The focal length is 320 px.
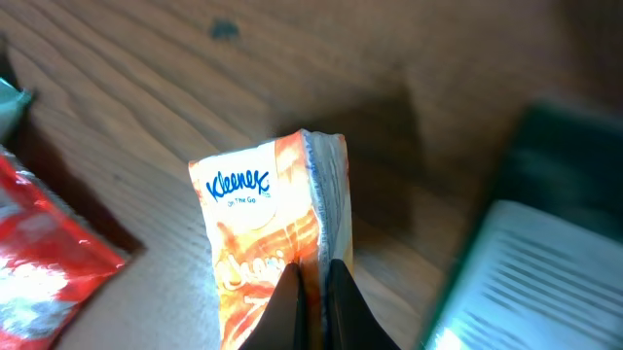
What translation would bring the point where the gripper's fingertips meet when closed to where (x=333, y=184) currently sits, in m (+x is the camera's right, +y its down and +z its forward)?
(0.008, -0.032, 0.003)

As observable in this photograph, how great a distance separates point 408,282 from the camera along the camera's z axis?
13.6 cm

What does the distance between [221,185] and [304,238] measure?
3.7cm

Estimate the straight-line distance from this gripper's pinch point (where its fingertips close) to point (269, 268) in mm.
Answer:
14

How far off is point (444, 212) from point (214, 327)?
0.411 ft

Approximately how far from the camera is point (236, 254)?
10.6cm

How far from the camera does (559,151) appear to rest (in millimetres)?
117

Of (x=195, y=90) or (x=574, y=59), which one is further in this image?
(x=195, y=90)

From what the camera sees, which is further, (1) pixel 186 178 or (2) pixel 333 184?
(1) pixel 186 178

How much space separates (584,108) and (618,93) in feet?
0.037

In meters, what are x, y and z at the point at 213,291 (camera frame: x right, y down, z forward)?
(-0.048, 0.060, 0.159)

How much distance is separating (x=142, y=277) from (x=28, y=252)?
52mm

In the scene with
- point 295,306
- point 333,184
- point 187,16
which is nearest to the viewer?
point 295,306

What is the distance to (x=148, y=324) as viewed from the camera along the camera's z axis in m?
0.170

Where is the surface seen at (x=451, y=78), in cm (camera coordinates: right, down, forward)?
(5.8, -3.9, 12.7)

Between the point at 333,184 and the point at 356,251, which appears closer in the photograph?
the point at 333,184

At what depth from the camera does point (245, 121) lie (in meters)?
0.150

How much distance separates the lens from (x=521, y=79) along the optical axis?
0.397ft

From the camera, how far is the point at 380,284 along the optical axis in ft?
0.456

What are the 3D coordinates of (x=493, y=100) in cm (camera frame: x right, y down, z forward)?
(7.3, -2.9, 12.4)

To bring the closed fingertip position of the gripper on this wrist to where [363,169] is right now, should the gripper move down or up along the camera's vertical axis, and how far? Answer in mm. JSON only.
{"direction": "up", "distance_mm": 37}

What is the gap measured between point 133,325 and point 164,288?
0.031m

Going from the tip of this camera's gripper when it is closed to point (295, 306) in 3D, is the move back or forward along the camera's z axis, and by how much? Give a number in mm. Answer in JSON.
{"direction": "back", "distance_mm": 26}

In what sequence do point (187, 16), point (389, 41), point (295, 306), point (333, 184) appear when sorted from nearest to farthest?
point (295, 306), point (333, 184), point (389, 41), point (187, 16)

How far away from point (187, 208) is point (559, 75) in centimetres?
17.1

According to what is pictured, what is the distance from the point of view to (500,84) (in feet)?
0.403

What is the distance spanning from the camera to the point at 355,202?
0.139m
